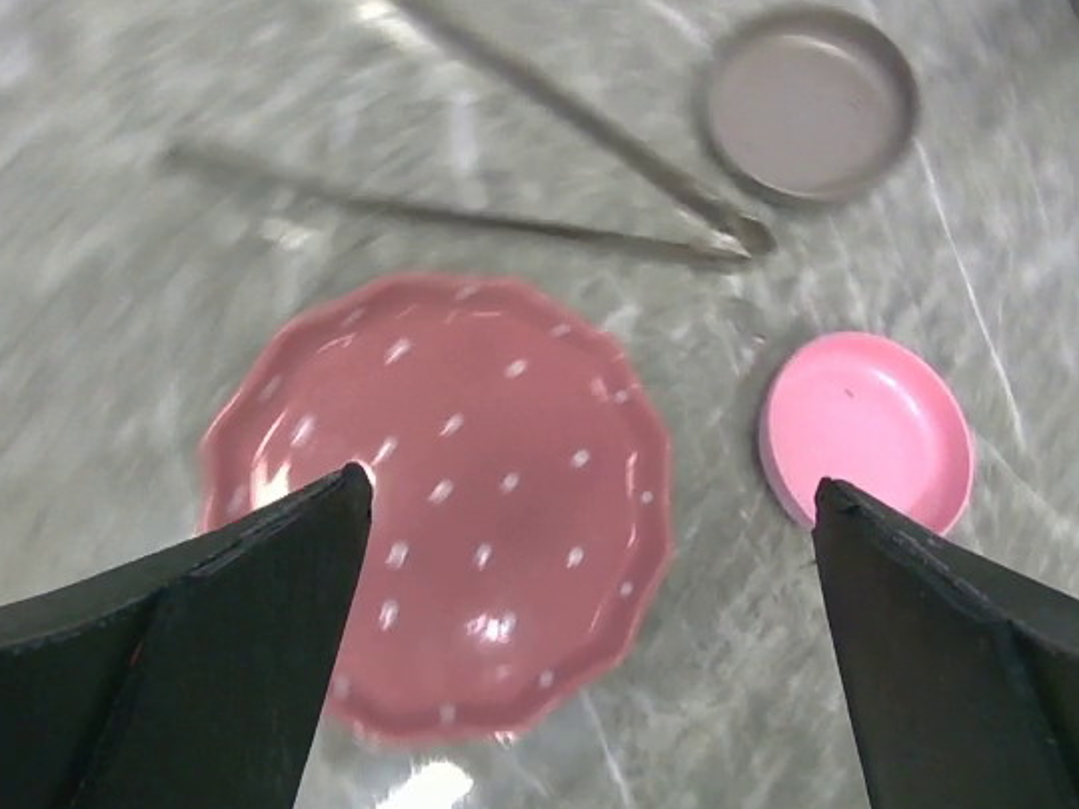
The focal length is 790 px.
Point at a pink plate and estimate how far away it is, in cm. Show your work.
Pixel: (506, 434)
Endpoints: (322, 306), (579, 684)
Apparent size = √((579 - 322)² + (684 - 306)²) = 457 px
Actual size ≈ 19.2 cm
Distance from the camera = focal length · actual size / apparent size = 790 · 19.2 / 457 = 33.2 cm
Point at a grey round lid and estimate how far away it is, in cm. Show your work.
Pixel: (808, 104)
Endpoints: (706, 78), (912, 129)
Apparent size = √((912 - 706)² + (129 - 78)²) = 212 px
Actual size ≈ 11.1 cm
Distance from the camera = focal length · actual size / apparent size = 790 · 11.1 / 212 = 41.4 cm
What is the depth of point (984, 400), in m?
0.440
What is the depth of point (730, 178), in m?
0.411
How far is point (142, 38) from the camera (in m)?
0.336
